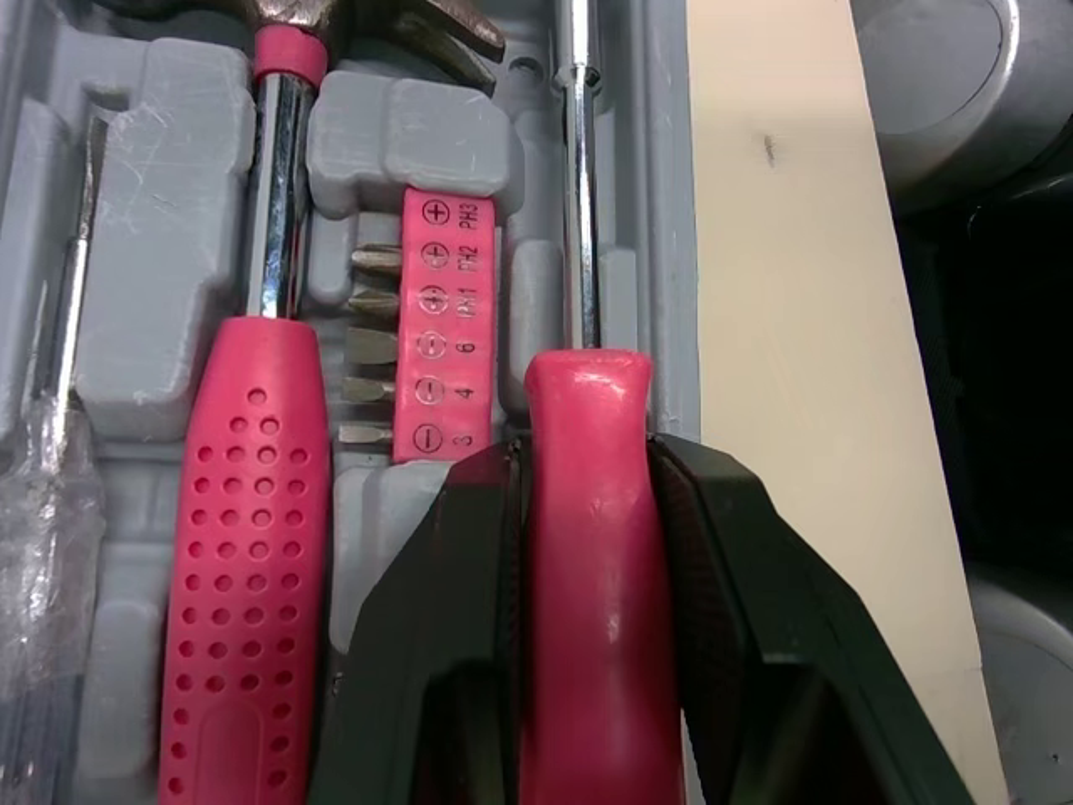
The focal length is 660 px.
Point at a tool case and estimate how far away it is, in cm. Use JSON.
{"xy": [393, 126], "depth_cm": 10.7}
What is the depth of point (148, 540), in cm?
9.7
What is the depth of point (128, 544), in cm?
9.6
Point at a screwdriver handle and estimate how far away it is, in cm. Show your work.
Position in the image: (243, 612)
Edges: (174, 558), (323, 569)
Span in the image = sqrt((323 - 174)^2 + (569 - 558)^2) = 149 px
Real span: about 2.0 cm
Distance from the camera = focal length * real span / span in the image = 660 * 2.0 / 149 = 8.9 cm
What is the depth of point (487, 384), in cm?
10.1
